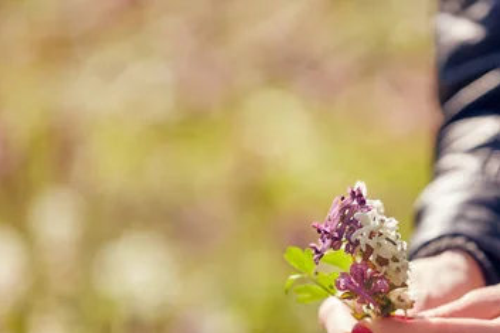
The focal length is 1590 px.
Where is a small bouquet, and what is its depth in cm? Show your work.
Location: (354, 260)
Edges: (332, 203), (377, 316)
Span in pixels = sqrt((377 - 332)^2 + (316 - 203)^2) = 122 px
True span ≈ 6.8 cm
Depth = focal length * true span / span in pixels = 1590 * 6.8 / 122 = 88.6 cm
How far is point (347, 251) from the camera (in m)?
0.88
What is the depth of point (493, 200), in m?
1.09
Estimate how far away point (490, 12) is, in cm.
119.3
